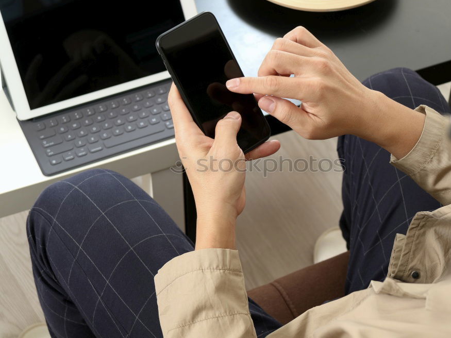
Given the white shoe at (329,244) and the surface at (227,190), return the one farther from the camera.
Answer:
The white shoe at (329,244)
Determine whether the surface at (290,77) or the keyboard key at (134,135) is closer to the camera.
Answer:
The surface at (290,77)
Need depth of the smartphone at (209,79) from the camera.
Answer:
91.6cm
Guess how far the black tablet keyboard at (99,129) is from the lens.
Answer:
100.2cm
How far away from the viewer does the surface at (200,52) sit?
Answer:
91.3cm
